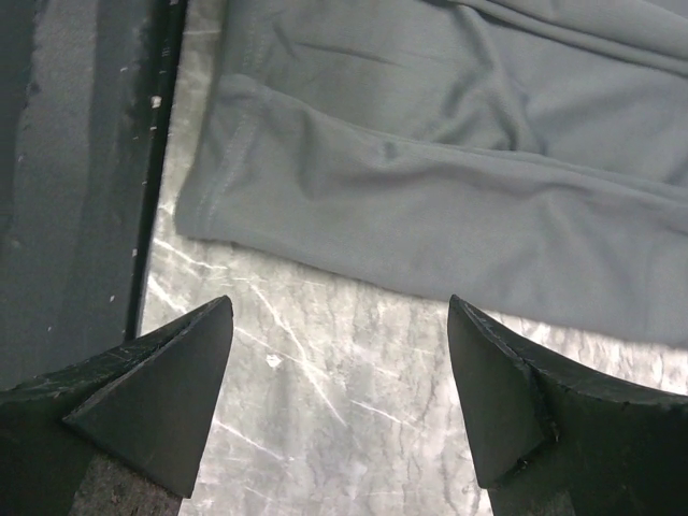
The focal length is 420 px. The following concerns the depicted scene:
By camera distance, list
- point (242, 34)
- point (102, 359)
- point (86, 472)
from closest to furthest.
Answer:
point (86, 472) < point (102, 359) < point (242, 34)

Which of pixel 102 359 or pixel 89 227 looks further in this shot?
pixel 89 227

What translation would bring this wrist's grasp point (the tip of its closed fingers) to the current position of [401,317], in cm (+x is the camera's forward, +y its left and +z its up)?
(8.5, -3.2, -1.6)

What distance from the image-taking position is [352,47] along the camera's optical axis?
222 millimetres

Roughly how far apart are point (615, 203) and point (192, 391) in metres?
0.230

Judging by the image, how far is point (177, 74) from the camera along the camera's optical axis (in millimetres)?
218

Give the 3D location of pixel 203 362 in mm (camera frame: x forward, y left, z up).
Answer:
(121, 43, -31)

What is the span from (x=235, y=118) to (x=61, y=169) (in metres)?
0.092

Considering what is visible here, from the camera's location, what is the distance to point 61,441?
6.4 cm

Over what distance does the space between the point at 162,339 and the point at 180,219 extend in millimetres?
129

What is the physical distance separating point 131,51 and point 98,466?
21.2cm

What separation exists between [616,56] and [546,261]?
117 millimetres

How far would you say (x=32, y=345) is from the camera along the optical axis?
0.220 meters

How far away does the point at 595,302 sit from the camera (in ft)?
0.768

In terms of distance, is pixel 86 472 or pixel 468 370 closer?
pixel 86 472

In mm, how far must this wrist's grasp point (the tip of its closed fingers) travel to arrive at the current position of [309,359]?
94

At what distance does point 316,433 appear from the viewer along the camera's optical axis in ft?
0.774

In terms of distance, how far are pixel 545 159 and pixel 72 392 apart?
233 mm

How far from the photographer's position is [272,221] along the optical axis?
22.6 centimetres

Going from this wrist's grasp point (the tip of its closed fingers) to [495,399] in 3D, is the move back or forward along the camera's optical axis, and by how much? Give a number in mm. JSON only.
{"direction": "back", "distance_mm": 51}

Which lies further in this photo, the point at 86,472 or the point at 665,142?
the point at 665,142

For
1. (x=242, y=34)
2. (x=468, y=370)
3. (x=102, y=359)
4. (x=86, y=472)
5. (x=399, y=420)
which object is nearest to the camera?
(x=86, y=472)

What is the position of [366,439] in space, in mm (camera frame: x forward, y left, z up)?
(238, -8, -104)

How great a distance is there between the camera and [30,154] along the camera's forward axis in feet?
0.697

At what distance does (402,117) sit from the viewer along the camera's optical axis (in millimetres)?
226

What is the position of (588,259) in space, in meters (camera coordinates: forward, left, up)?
(0.233, -0.131, -0.002)

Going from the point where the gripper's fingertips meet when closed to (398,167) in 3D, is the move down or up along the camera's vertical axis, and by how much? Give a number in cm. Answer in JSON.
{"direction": "up", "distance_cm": 6.5}
